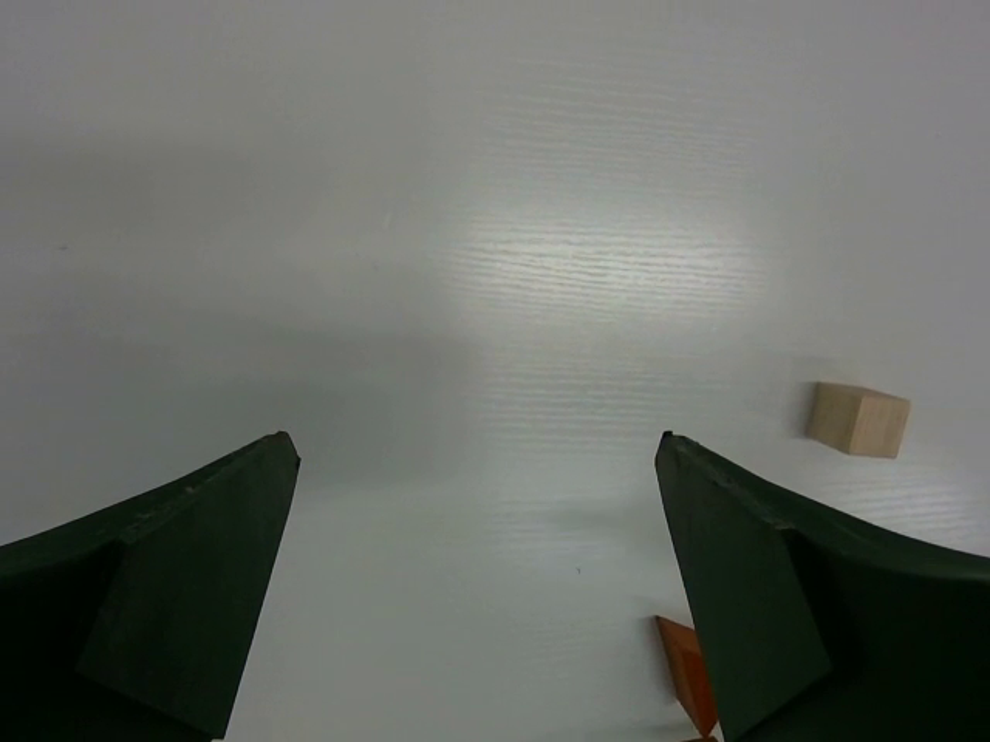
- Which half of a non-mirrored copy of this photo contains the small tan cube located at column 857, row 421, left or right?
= right
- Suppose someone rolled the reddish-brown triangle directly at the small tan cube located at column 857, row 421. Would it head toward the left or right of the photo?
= right
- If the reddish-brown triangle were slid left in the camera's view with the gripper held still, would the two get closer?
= yes
